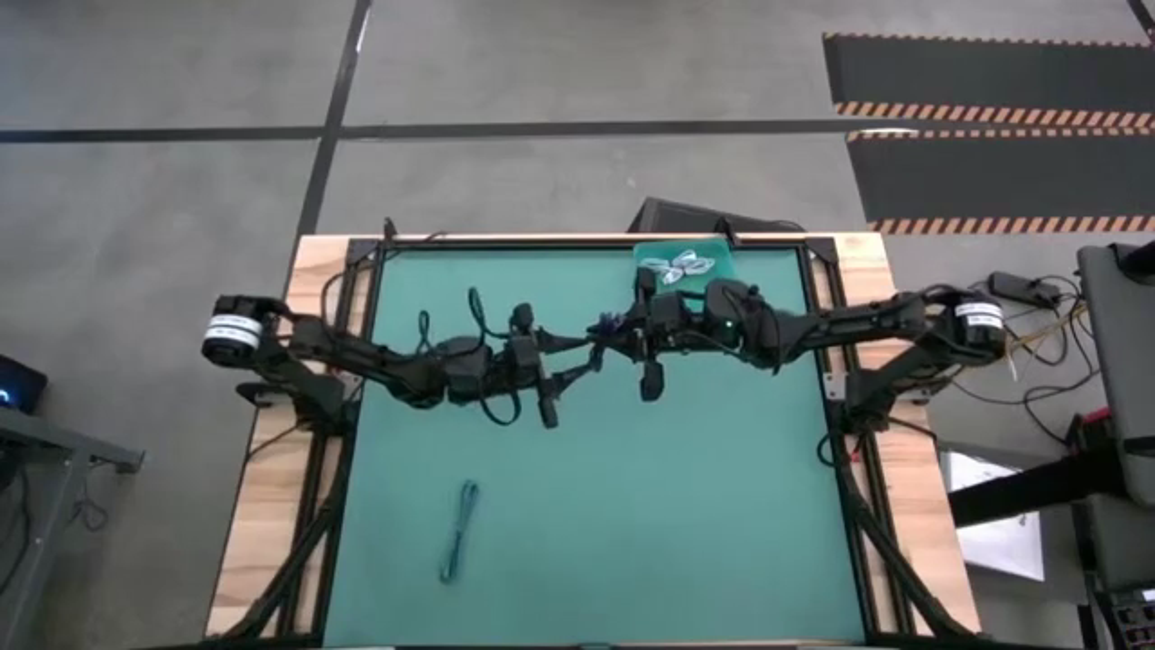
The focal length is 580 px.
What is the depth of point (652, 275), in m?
0.804
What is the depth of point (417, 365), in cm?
81.5
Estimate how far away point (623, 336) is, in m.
0.780
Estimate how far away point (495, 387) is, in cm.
82.7
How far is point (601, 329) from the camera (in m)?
0.799
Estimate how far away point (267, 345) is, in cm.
73.2
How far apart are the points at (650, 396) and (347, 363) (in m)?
0.397
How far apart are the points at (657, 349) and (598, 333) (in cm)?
8.5
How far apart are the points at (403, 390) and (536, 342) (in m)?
0.203
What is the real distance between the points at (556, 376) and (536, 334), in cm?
7.5
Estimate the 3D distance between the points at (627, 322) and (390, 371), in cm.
32.9
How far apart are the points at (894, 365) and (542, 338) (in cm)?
52.0
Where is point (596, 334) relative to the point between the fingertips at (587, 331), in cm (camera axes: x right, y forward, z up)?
1.2, -0.7, -0.5
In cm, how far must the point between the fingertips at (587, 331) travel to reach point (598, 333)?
1.7
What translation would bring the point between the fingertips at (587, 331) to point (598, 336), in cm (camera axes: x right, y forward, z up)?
1.5, -0.3, -0.7
